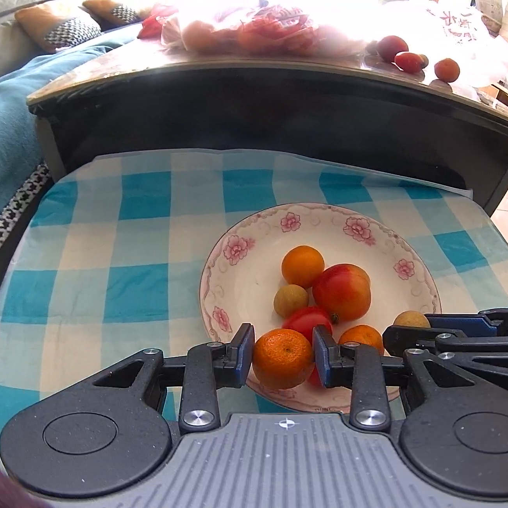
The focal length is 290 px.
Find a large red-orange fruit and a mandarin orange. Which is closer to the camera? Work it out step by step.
Large red-orange fruit: at (342, 291), depth ≈ 19.9 cm
Mandarin orange: at (284, 357), depth ≈ 13.5 cm
Depths: 13.5 < 19.9
Closer: mandarin orange
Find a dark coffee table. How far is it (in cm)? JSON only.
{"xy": [272, 101], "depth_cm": 25.4}
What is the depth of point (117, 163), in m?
0.263
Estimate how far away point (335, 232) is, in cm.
27.1
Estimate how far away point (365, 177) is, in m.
0.332
